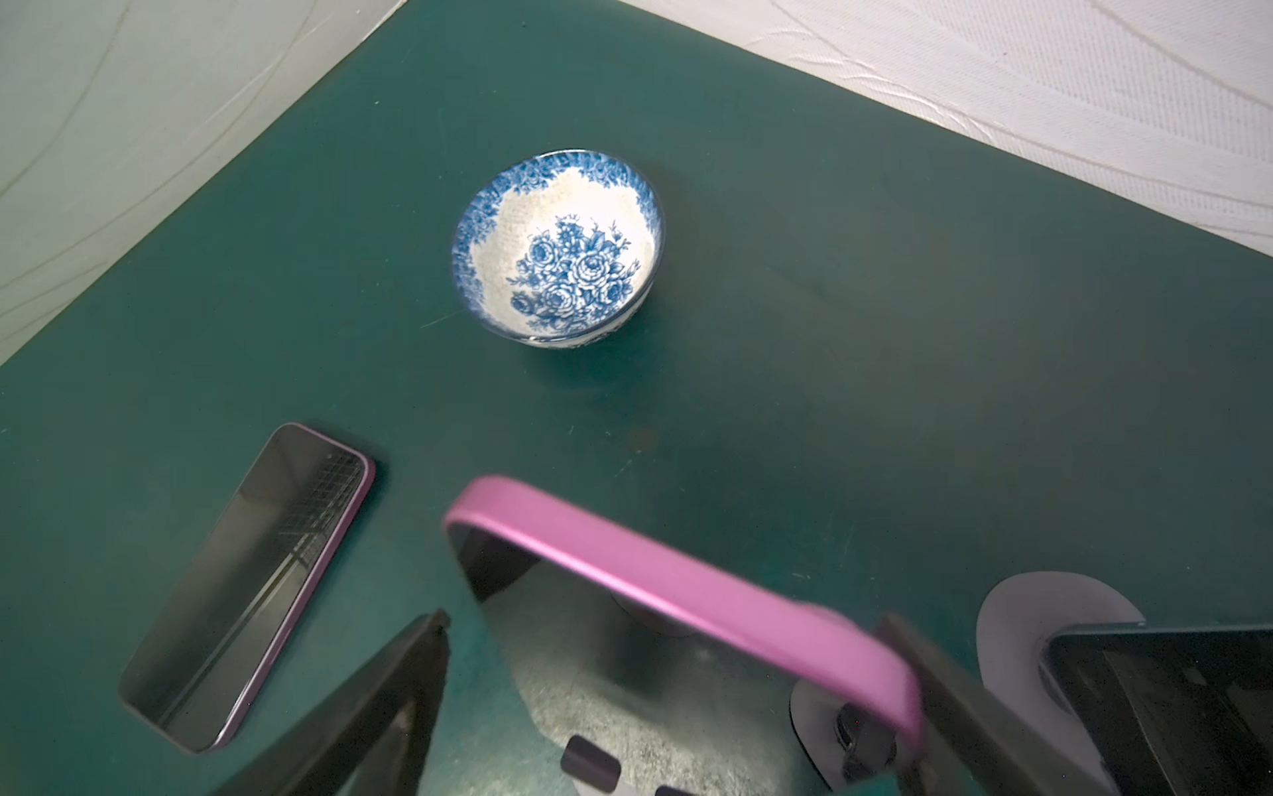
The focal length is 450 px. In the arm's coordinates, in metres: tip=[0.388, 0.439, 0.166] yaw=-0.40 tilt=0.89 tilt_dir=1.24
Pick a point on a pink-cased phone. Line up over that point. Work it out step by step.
Pink-cased phone: pixel (802, 639)
Going straight down, the gripper lands at: (679, 612)
Offset right in the image ~ 0.023 m
Offset up in the image ~ 0.003 m
Image right, in the arm's axes = (cos(yaw), sin(yaw)) = (cos(-0.40), sin(-0.40)) = (0.921, -0.389)
Image up, in the arm's axes = (-sin(yaw), cos(yaw)) = (0.389, 0.921)
Move = offset right * image right + offset up * image up = 0.023 * (0.921, -0.389) + 0.003 * (0.389, 0.921) = (0.022, -0.006) m
Goal = tip + move = (0.388, 0.439) + (0.022, -0.006) = (0.410, 0.433) m
Distance to move = sqrt(0.022**2 + (-0.006)**2) = 0.023 m
Lined up before the move (within 0.02 m)? 0.023 >= 0.02, so no
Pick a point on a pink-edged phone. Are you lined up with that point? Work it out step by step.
Pink-edged phone: pixel (196, 670)
Going straight down, the gripper lands at: (679, 612)
Offset right in the image ~ -0.250 m
Offset up in the image ~ -0.025 m
Image right, in the arm's axes = (cos(yaw), sin(yaw)) = (cos(-0.40), sin(-0.40)) = (0.921, -0.389)
Image up, in the arm's axes = (-sin(yaw), cos(yaw)) = (0.389, 0.921)
Move = offset right * image right + offset up * image up = -0.250 * (0.921, -0.389) + (-0.025) * (0.389, 0.921) = (-0.240, 0.074) m
Goal = tip + move = (0.388, 0.439) + (-0.240, 0.074) = (0.148, 0.513) m
Distance to move = sqrt((-0.240)**2 + 0.074**2) = 0.251 m
Lined up (within 0.02 m)? 0.251 >= 0.02, so no
